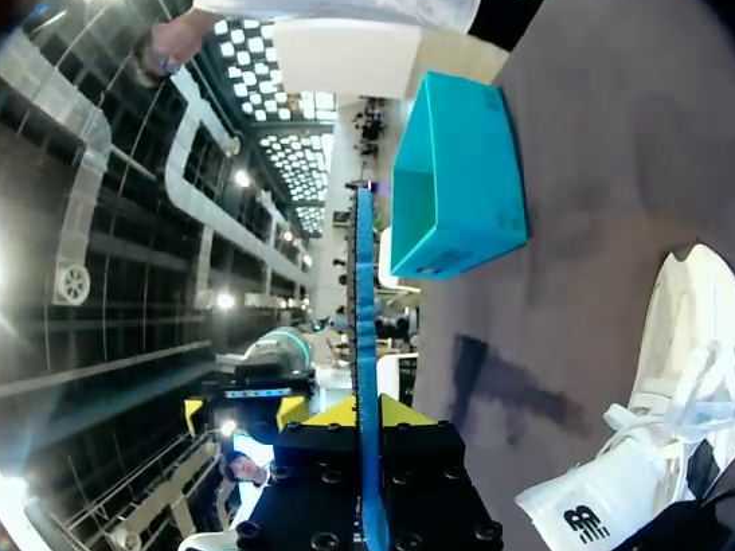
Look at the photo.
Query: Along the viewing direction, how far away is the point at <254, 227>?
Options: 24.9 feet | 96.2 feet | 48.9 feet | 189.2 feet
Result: 24.9 feet
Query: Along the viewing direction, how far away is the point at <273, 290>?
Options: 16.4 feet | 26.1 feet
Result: 26.1 feet
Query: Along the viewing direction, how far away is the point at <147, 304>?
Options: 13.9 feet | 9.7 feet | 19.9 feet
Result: 13.9 feet
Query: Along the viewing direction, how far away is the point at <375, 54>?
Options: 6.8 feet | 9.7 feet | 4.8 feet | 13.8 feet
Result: 13.8 feet
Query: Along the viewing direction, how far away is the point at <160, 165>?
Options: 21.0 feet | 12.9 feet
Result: 12.9 feet
